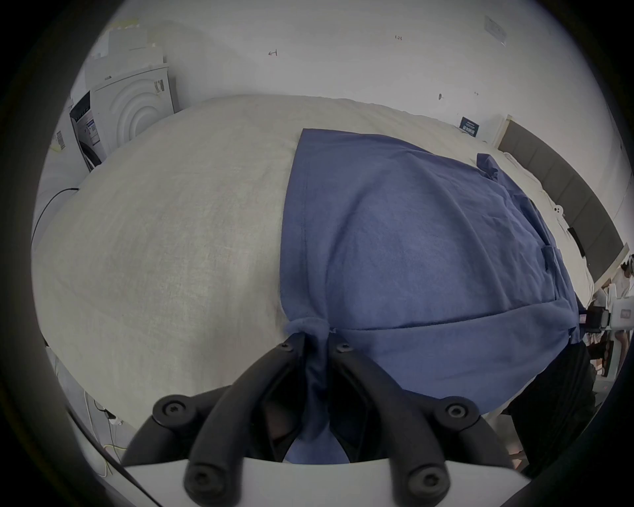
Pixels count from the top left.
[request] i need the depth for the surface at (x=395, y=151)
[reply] Estimated at 0.264 m.
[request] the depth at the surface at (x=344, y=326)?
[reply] I'd say 0.114 m.
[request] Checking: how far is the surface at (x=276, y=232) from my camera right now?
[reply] The depth is 0.153 m.
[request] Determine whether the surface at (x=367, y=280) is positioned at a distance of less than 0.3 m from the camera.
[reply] yes
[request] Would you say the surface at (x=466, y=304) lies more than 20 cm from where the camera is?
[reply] no
